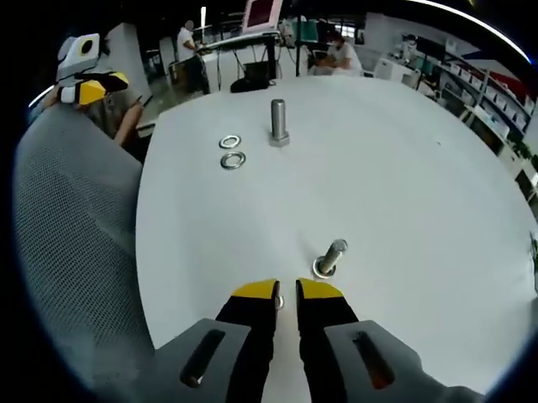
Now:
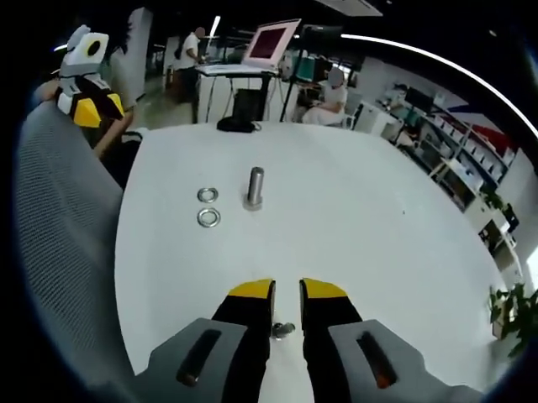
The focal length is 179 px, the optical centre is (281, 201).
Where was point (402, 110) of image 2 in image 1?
[416, 60]
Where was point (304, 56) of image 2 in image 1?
[303, 20]
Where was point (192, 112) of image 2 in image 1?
hidden
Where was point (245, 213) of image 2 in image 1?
[271, 150]
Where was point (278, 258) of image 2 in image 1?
[315, 187]
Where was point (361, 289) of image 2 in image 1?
[412, 217]
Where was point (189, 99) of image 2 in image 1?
[198, 86]
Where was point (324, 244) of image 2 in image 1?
[363, 171]
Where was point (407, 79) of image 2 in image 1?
[414, 29]
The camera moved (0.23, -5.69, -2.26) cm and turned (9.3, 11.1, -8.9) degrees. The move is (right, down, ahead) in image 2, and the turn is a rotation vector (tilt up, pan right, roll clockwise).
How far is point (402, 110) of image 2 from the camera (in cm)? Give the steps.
Match in image 1: (416, 60)
Lens distortion: too large to triangulate
Depth ≈ 291.7 cm
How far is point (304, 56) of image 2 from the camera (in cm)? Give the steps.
Match in image 1: (303, 20)
Lens distortion: too large to triangulate
Depth ≈ 139.2 cm
